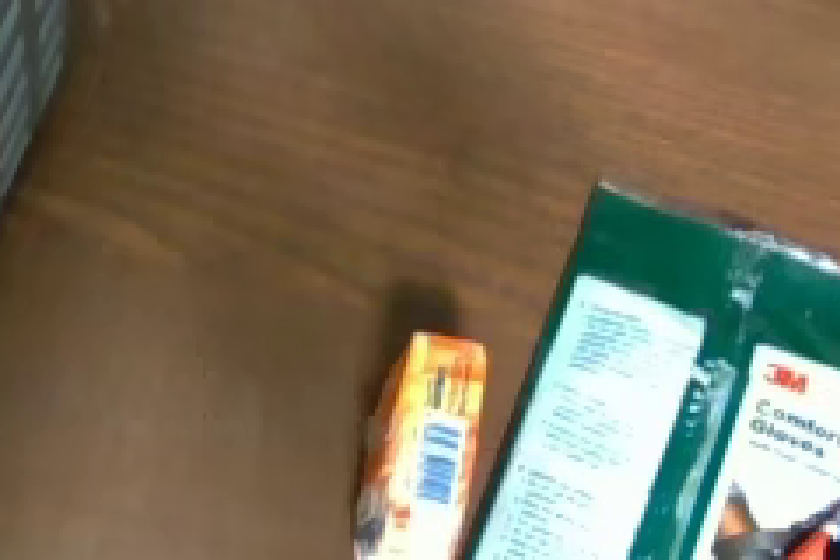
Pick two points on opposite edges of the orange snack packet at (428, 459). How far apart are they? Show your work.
True size ≈ 3.4 cm
Edge pixels: (368, 450), (472, 466)
Apparent size = √((472 − 368)² + (466 − 450)²) = 105 px
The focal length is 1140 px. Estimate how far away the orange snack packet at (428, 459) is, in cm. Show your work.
Depth = focal length × true size / apparent size = 1140 × 3.4 / 105 = 36.9 cm
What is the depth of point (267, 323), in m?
0.426
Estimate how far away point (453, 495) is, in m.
0.358
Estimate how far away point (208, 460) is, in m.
0.404
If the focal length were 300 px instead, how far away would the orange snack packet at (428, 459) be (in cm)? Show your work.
Depth = focal length × true size / apparent size = 300 × 3.4 / 105 = 9.7 cm
